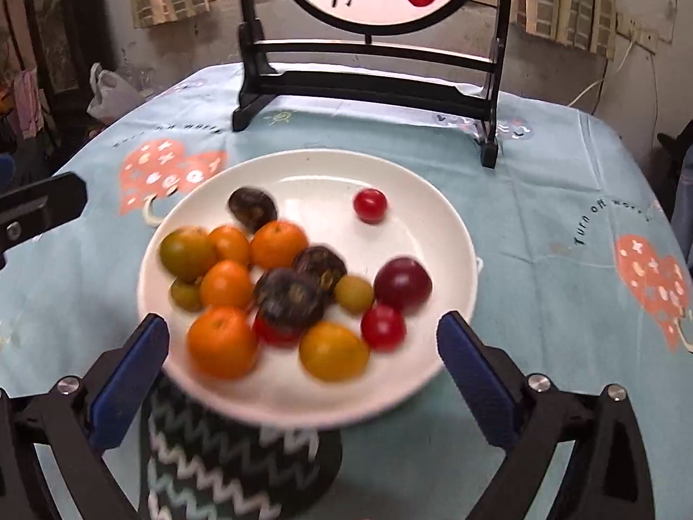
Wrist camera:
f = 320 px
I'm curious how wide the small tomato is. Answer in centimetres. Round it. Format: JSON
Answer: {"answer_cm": 3}
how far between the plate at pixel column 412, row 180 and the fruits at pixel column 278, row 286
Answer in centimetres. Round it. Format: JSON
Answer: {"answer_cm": 17}
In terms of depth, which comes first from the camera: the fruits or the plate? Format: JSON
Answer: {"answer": "fruits"}
